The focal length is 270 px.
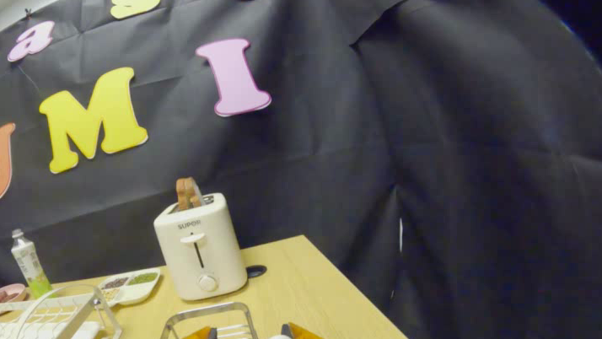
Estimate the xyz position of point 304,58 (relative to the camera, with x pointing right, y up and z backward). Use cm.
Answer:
(3.0, 42.0, -82.2)

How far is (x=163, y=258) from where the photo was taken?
657mm

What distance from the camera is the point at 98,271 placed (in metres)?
0.587

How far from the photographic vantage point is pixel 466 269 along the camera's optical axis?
0.550m

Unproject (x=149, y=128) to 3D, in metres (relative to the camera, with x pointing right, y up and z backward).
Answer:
(-0.417, 0.154, -0.684)

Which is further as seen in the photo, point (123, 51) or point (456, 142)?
point (123, 51)

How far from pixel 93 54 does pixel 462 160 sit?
3.686 ft

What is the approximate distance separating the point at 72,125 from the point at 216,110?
46.1 centimetres

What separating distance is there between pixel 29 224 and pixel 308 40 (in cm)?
115.9

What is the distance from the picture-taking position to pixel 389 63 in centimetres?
71.9

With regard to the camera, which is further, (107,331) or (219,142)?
(219,142)

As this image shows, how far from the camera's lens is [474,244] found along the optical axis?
1.744 feet

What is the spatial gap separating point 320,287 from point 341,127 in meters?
0.584

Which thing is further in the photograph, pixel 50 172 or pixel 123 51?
pixel 123 51

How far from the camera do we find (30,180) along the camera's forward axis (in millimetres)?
538

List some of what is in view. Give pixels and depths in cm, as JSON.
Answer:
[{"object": "table", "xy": [309, 284], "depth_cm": 38.2}, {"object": "upright bottle", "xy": [29, 264], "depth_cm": 32.2}, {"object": "toaster", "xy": [201, 247], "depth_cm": 37.0}, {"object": "small divided dish", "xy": [131, 285], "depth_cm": 43.6}]

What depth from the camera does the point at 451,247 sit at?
61.3 cm

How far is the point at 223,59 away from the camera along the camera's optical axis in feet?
2.483
